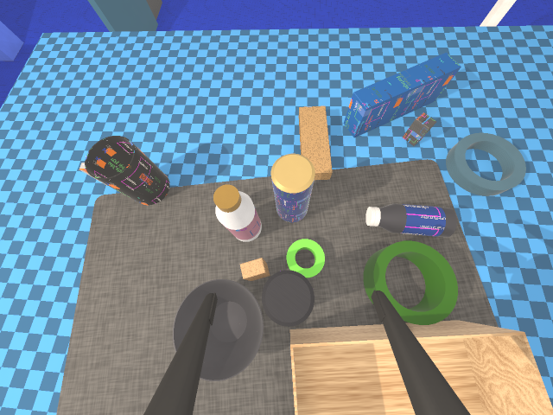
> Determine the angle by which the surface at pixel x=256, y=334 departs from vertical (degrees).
26°.
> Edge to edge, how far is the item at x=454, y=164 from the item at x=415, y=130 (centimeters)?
5 centimeters.
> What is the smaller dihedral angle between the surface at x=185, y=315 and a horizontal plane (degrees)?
66°.
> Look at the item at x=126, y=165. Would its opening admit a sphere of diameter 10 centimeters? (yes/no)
No.
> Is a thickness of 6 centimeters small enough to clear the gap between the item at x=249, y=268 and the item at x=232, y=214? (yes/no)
No.
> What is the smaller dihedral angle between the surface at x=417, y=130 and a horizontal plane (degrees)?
90°.
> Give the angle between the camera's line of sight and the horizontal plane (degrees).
70°.
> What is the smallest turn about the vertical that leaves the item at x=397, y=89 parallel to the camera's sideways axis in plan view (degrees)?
26°.
